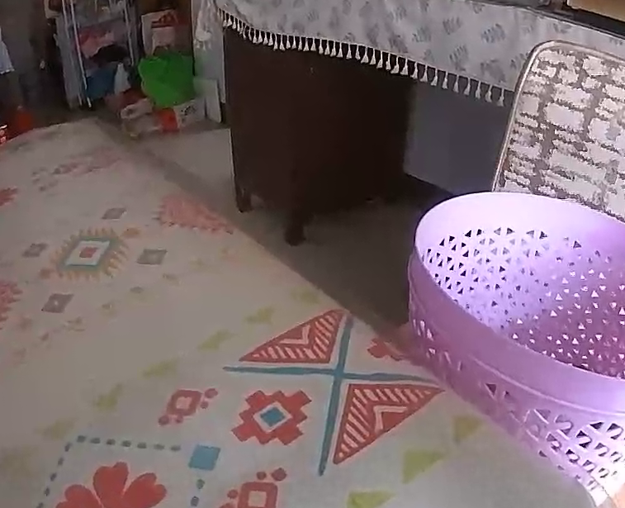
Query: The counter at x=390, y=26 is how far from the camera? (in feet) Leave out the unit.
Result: 3.5
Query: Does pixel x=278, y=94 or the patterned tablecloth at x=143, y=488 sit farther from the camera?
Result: pixel x=278, y=94
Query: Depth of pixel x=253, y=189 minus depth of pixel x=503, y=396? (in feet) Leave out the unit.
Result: 5.4
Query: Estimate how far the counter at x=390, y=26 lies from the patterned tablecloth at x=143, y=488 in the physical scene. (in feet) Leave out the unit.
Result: 3.7
